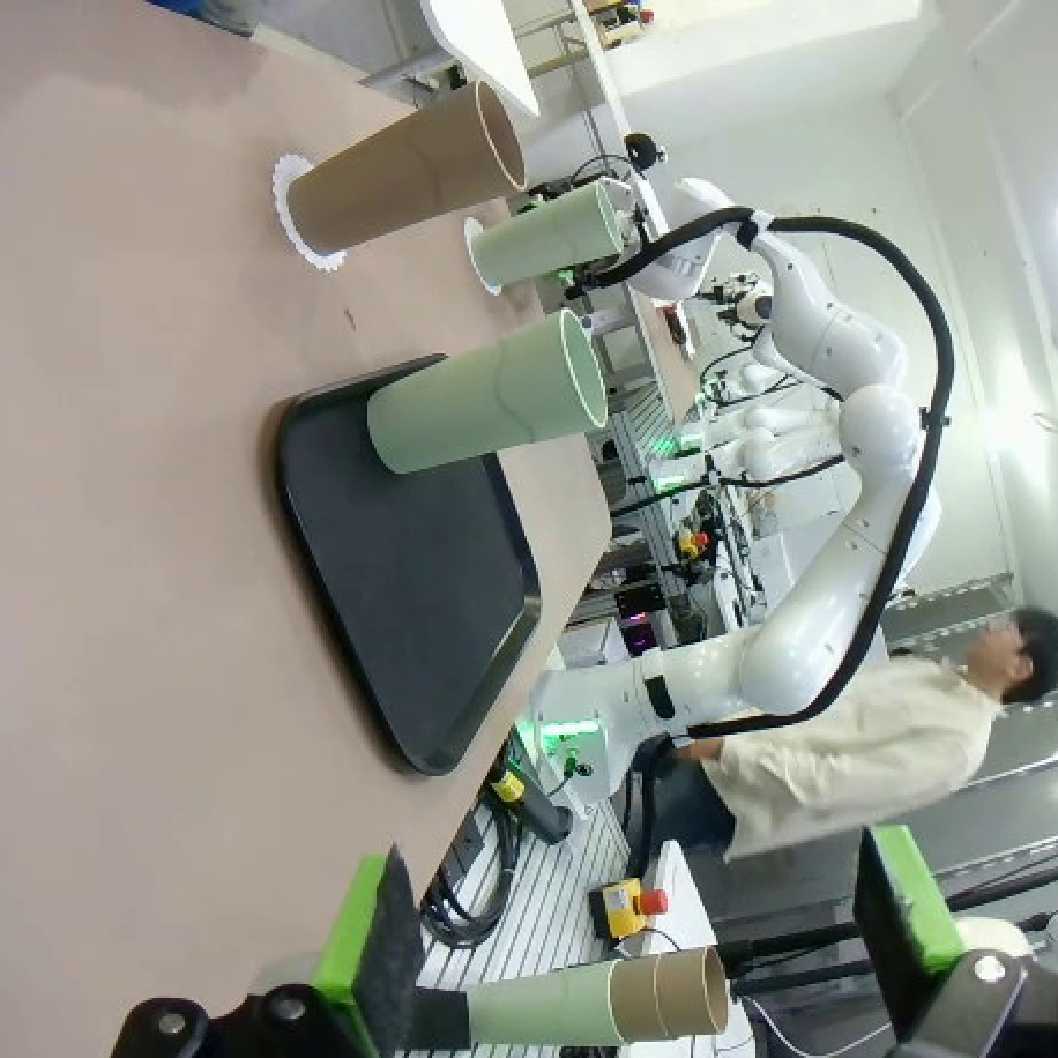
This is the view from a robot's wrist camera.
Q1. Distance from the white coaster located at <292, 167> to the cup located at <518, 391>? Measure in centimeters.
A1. Approximately 25.3 centimeters.

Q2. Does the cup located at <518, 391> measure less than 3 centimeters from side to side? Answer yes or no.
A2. no

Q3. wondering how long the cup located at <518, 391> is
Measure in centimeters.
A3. It measures roughly 17.2 centimeters.

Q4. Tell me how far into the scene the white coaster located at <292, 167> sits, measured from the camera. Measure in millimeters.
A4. 533 millimeters or so.

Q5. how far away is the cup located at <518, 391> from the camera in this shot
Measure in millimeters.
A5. It's 536 millimeters away.

